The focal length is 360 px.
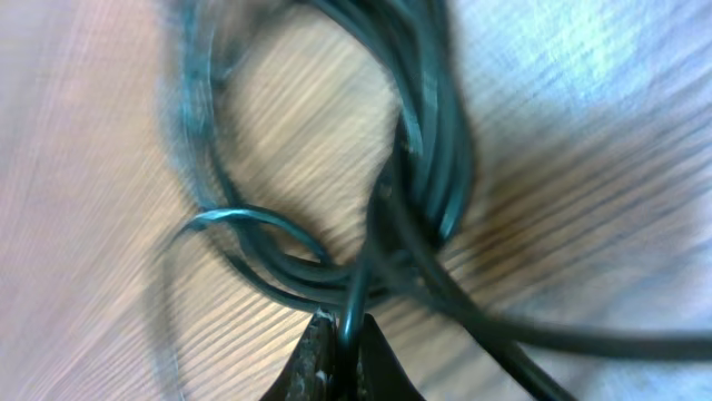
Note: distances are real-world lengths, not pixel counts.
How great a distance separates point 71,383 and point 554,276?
319 mm

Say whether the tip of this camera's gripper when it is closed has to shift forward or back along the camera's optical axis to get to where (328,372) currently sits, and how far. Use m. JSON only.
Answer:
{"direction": "back", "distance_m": 0.030}

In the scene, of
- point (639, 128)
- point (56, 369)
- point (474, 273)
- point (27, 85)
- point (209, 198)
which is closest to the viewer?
point (639, 128)

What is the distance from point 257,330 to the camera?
160 mm

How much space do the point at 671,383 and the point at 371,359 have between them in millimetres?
83

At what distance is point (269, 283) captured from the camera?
0.150 meters

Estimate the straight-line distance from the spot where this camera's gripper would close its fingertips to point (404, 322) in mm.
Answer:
36

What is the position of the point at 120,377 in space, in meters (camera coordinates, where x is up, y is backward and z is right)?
(-0.111, -0.222, -0.144)

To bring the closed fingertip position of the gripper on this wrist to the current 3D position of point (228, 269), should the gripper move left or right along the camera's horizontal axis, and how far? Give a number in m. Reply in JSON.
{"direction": "left", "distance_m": 0.056}

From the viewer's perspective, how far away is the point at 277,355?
15.6cm

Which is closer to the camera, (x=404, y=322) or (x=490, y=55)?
(x=490, y=55)

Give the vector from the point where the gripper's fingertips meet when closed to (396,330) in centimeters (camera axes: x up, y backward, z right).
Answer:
(-1.1, -3.2, 1.6)

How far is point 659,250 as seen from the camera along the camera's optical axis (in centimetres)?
8.9

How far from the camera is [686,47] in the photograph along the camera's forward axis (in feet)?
0.272

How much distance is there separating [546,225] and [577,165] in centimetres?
1.8

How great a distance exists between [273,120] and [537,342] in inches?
4.68

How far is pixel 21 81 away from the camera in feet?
0.785

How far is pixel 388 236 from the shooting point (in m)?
0.116

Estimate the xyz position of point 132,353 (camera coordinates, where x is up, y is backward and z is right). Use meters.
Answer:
(-0.092, -0.212, -0.130)

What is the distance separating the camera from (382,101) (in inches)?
4.74

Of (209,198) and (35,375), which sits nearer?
(209,198)

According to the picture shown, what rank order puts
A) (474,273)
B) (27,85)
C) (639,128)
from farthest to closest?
(27,85), (474,273), (639,128)

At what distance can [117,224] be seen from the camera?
0.205 metres

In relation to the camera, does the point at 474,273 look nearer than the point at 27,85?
Yes

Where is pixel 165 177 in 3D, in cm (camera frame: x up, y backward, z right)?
(1.1, -17.9, -9.4)

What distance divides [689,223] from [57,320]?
1.141 feet

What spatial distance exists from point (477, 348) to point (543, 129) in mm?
69
